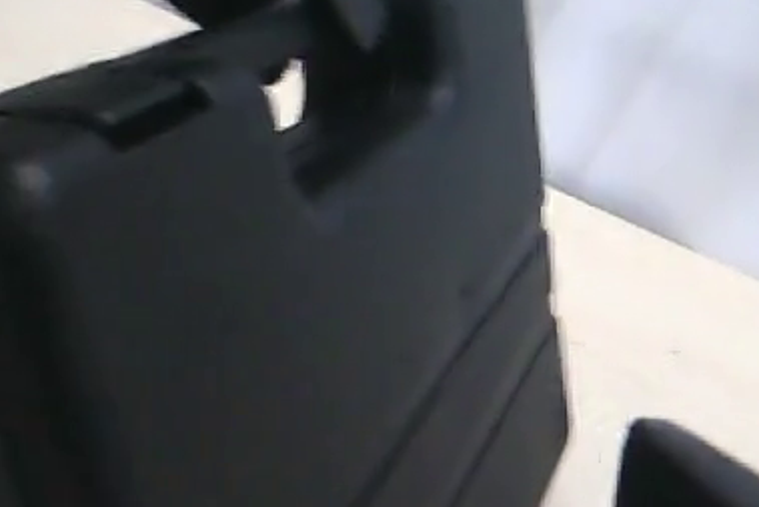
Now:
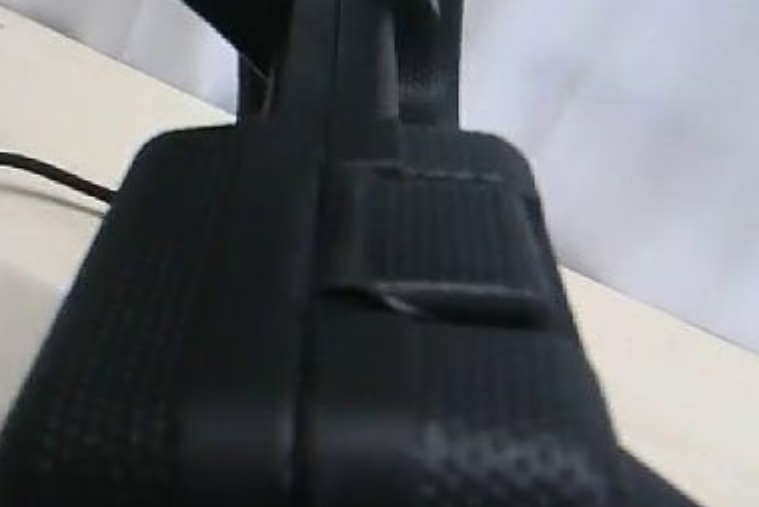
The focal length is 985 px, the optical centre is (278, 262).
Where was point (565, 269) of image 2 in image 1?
[641, 234]
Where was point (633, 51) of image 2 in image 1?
[702, 28]
